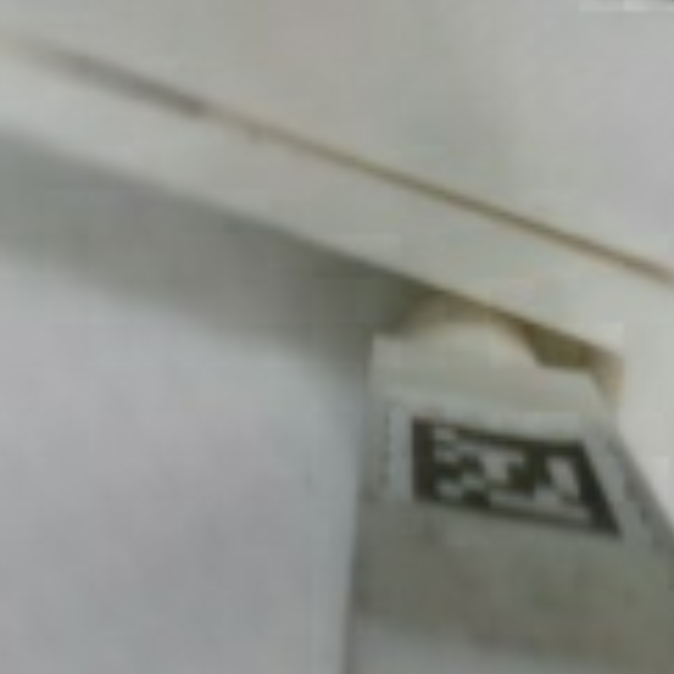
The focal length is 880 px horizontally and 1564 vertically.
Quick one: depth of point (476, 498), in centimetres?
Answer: 7.6 cm
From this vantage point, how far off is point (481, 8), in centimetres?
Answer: 12.2 cm
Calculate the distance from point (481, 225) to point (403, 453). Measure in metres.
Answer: 0.045 m
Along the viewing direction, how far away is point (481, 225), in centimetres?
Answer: 12.5 cm
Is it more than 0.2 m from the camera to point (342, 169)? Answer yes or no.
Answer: No
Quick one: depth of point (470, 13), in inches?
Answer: 4.8 in
